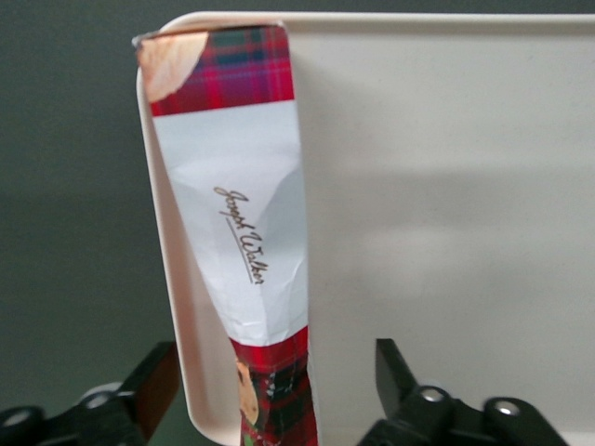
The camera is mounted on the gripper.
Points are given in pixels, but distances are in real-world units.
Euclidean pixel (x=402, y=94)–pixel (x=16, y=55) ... 18.0 cm
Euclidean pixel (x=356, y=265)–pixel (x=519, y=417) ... 12.2 cm
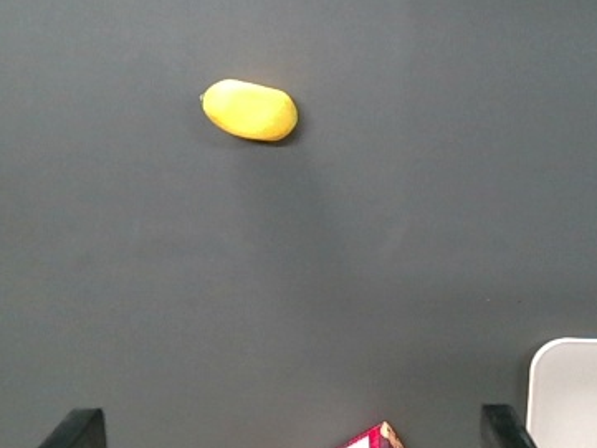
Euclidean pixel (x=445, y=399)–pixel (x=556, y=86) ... 31.5 cm
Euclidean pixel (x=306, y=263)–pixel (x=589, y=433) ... 32.4 cm
